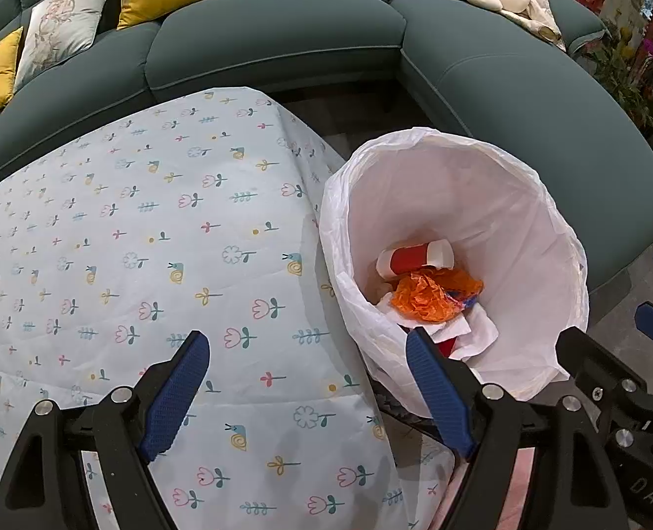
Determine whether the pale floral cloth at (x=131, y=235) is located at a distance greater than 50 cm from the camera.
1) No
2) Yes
1)
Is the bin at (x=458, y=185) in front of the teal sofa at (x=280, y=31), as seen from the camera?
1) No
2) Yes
2)
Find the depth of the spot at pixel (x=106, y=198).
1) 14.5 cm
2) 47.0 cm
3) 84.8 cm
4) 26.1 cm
4)
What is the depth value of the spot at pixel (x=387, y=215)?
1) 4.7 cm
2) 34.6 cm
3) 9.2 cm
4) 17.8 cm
2)
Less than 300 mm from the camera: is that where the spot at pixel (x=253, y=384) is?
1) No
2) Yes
2)
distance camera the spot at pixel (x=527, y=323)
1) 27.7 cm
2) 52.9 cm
1)
